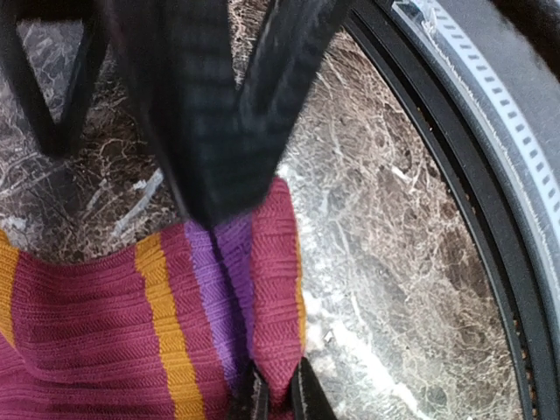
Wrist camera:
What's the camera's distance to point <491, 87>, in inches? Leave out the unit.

7

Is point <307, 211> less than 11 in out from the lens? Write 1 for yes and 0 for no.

1

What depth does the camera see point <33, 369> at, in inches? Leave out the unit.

3

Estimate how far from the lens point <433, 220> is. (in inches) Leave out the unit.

5

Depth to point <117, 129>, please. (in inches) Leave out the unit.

4

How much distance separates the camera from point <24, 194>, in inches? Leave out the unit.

4

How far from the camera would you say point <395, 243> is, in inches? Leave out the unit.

5

